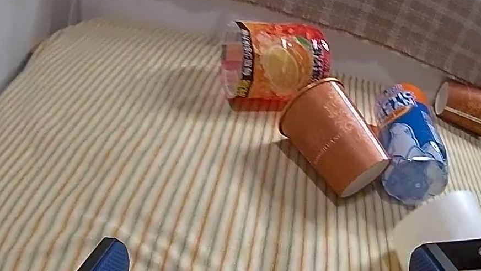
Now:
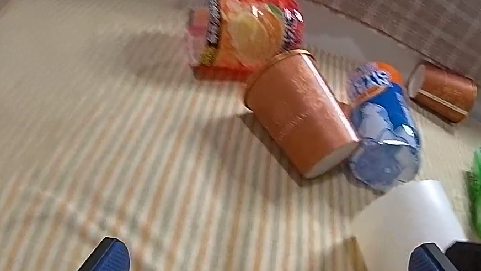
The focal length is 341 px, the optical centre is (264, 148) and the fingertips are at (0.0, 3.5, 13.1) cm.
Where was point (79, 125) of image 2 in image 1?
[126, 156]
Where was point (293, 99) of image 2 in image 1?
[325, 124]
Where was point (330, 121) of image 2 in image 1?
[360, 143]
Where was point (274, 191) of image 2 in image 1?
[312, 210]
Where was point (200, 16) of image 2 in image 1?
[233, 51]
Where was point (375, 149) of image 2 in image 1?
[405, 166]
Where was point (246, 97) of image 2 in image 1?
[281, 124]
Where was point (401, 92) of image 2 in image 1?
[426, 110]
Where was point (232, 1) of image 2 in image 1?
[262, 36]
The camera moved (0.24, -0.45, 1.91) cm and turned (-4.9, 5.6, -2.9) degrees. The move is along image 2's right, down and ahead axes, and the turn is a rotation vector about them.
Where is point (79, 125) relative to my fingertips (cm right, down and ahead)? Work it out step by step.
Same point in image 1: (126, 156)
Lens distortion: too large to triangulate
Estimated depth ≈ 22.3 cm
Right of the camera ≈ -13.6 cm
Down from the camera ≈ -1.7 cm
Offset = (right, down, depth) − fingertips = (-13.6, -1.7, 22.3) − (0.0, 3.5, 13.1) = (-13.6, -5.2, 9.2) cm
Is that point where the fingertips would close? no
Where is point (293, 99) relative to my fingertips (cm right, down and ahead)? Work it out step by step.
Same point in image 1: (325, 124)
Lens distortion: small
Corrected for the turn = (325, 124) rotated by (4.9, -5.6, 2.9) degrees = (293, 97)
Disparity in y = 97 − 99 = -2 px, too small to triangulate
Estimated depth ≈ 24.9 cm
Right of the camera = (x − centre x) × depth / focal length = (293 − 264) × 24.9 / 341 = 2.1 cm
Down from the camera = (y − centre y) × depth / focal length = (99 − 148) × 24.9 / 341 = -3.6 cm
Offset = (right, down, depth) − fingertips = (2.1, -3.6, 24.9) − (0.0, 3.5, 13.1) = (2.1, -7.1, 11.8) cm
Is that point where the fingertips would close? no
